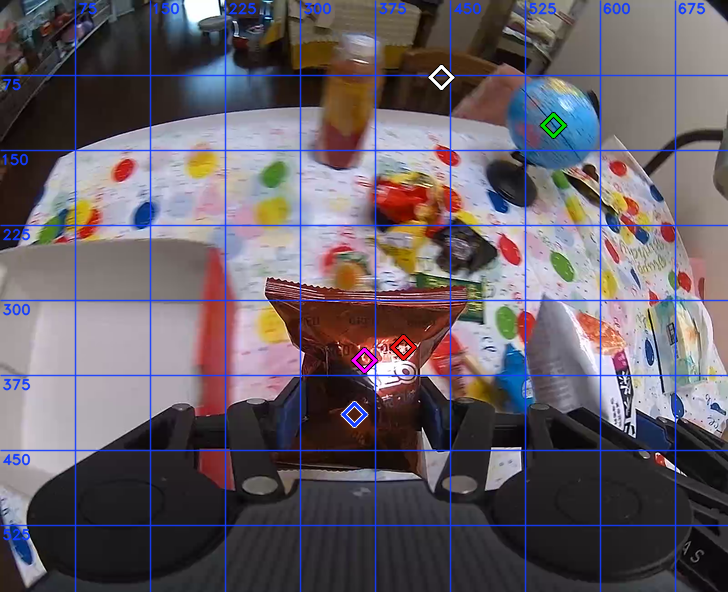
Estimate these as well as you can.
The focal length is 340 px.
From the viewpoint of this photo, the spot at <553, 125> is 13.2 inches away.
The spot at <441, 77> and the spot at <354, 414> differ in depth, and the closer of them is the spot at <354, 414>.
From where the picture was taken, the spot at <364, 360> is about 5.2 inches away.
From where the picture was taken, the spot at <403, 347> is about 5.3 inches away.
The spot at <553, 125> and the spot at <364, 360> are 15.8 inches apart.
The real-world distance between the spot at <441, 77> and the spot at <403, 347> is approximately 36.6 inches.
